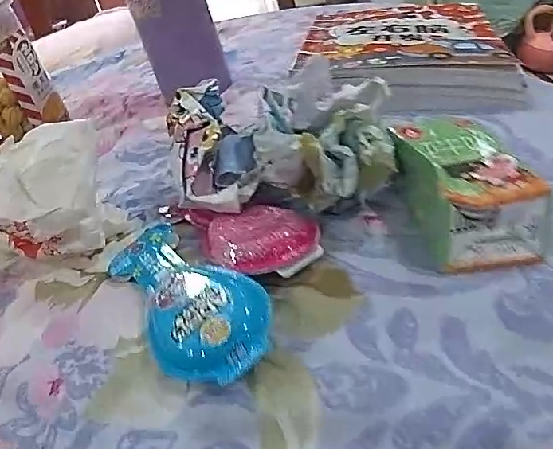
Which is nearer in depth, pixel 31,255 or pixel 417,276? Answer: Pixel 417,276.
Between pixel 268,345 and pixel 79,94, how far is it? [inches] Answer: 16.3 inches.
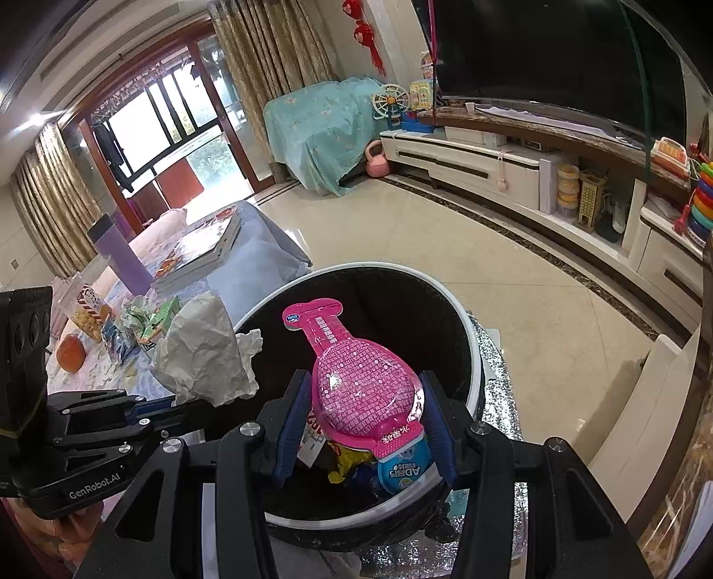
Which is nearer in depth, pixel 386,126 or pixel 537,422? Answer: Pixel 537,422.
Between pixel 386,126 and pixel 282,338, how far is it? [inches] Answer: 68.0 inches.
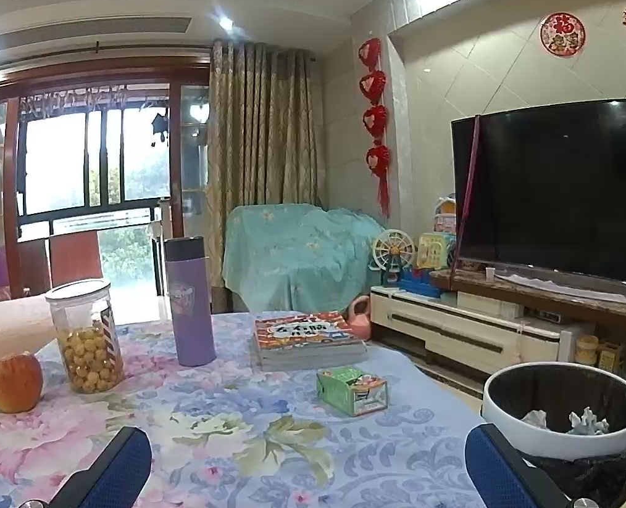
Which is nearer in depth, pixel 281,167 or pixel 324,270? Answer: Pixel 324,270.
Between pixel 281,167 and pixel 571,124, how far is it? [inches] Answer: 93.3 inches.
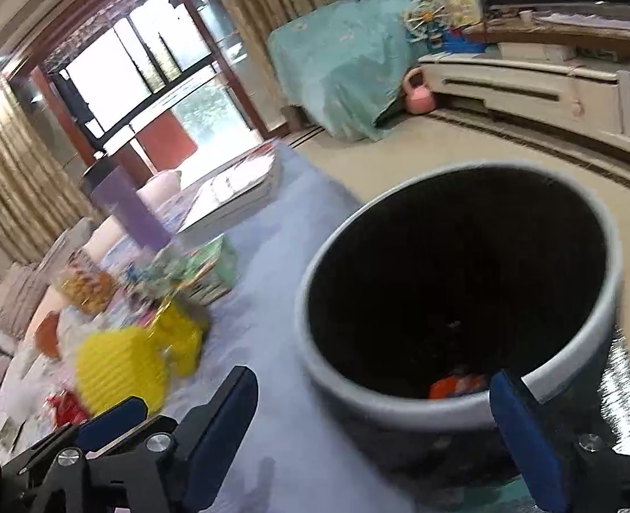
Which is nearer in depth, pixel 537,140 or pixel 134,19? Answer: Pixel 537,140.
Between pixel 252,448 and pixel 537,140, how far is it? [inches] Answer: 49.9 inches.
